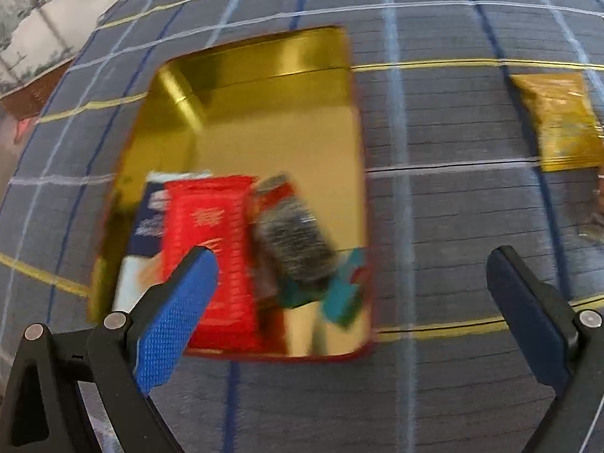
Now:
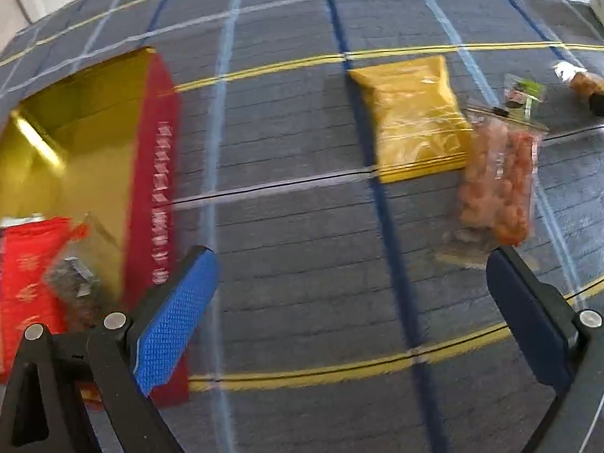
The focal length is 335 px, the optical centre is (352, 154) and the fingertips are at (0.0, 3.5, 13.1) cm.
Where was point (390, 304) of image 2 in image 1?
[551, 266]
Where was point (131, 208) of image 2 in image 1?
[362, 169]
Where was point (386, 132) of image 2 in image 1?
[548, 131]
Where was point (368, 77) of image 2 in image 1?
[528, 84]
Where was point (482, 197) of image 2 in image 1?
out of view
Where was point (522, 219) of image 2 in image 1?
out of view
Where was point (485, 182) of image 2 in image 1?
out of view
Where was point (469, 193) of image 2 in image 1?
out of view
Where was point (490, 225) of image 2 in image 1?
out of view
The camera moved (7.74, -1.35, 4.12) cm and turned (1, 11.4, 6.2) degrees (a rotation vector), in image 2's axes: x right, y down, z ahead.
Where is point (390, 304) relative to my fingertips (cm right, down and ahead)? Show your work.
In image 1: (551, 266)
Lens distortion: too large to triangulate
Estimated depth ≈ 15.8 cm
Right of the camera ≈ 2.0 cm
Down from the camera ≈ 7.7 cm
From the fingertips = (right, down, depth) - fingertips = (2.0, 7.7, 15.8) - (0.0, 3.5, 13.1) = (2.0, 4.2, 2.7) cm
Between the fingers? no
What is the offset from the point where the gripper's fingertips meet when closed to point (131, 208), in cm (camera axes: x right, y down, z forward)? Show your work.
In image 1: (362, 169)
Lens distortion: too large to triangulate
Estimated depth ≈ 13.4 cm
Right of the camera ≈ -10.6 cm
Down from the camera ≈ 2.6 cm
From the fingertips = (right, down, depth) - fingertips = (-10.6, 2.6, 13.4) - (0.0, 3.5, 13.1) = (-10.6, -0.9, 0.3) cm
Between the fingers? no
